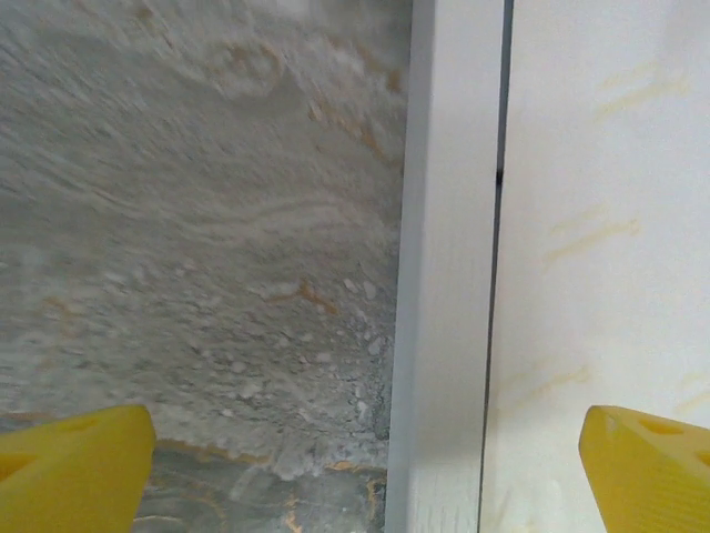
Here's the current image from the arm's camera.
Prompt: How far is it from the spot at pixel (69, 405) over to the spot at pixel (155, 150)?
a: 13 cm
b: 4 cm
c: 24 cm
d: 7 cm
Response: d

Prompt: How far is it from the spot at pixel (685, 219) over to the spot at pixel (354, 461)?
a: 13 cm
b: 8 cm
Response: a

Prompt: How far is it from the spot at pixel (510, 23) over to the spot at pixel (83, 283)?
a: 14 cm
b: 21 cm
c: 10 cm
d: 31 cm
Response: a

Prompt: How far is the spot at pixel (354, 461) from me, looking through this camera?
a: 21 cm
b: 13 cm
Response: b

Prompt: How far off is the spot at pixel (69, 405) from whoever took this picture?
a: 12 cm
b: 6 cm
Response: a

